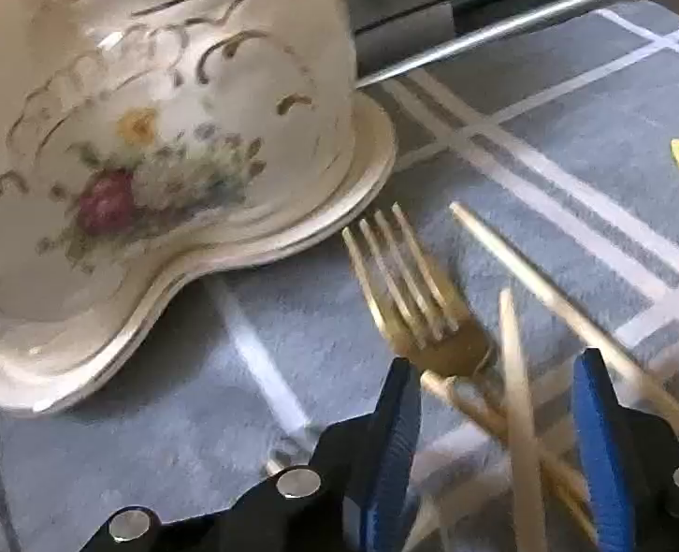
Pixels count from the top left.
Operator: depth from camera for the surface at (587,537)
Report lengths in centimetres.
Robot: 12.2 centimetres from the camera.
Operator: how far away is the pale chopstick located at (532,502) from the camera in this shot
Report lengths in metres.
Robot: 0.124 metres from the camera.
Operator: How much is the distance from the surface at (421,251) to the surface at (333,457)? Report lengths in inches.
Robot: Looks like 4.4 inches.
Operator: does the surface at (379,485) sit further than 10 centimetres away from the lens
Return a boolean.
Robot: False
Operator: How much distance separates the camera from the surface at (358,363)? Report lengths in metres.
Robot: The camera is 0.176 metres from the surface at (358,363).
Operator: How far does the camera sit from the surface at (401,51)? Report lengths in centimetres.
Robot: The surface at (401,51) sits about 52.2 centimetres away.
